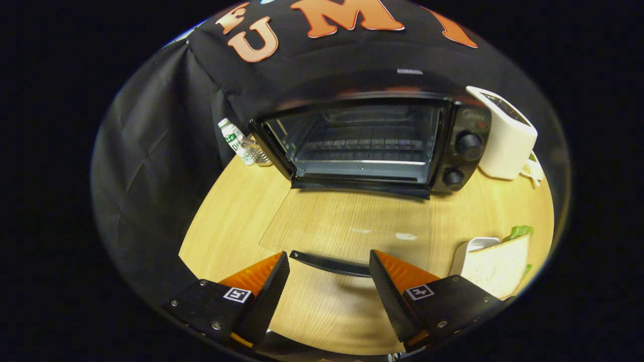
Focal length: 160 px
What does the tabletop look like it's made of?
It looks like light-coloured wood, or a surface with a wood-grain finish.
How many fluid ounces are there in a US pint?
There are 16 US fluid ounces in a US pint.
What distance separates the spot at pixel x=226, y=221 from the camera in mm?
379 mm.
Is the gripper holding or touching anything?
It seems to be at the oven door's handle
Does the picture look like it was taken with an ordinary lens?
No, it has a strongly curved fisheye look with black corners around a rounded view.
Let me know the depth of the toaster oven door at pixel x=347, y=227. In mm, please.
265 mm.
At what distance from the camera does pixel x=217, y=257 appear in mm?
316 mm.
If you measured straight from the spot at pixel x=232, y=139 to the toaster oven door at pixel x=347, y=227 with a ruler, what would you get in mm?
393 mm.
